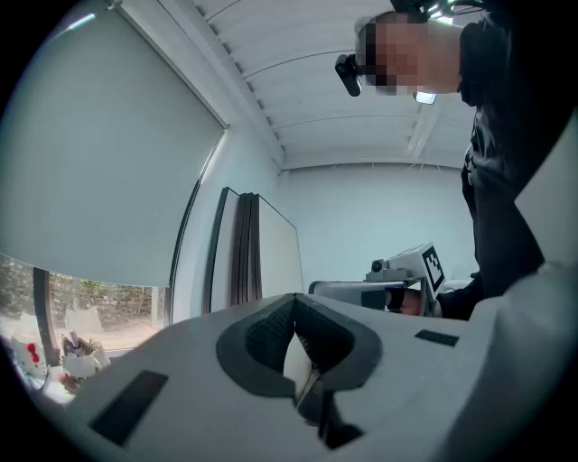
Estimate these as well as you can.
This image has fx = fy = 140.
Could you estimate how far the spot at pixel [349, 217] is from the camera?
1.59 metres
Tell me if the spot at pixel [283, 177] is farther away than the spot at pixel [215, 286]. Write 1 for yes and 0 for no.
1
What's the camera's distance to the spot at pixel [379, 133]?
1.27 metres
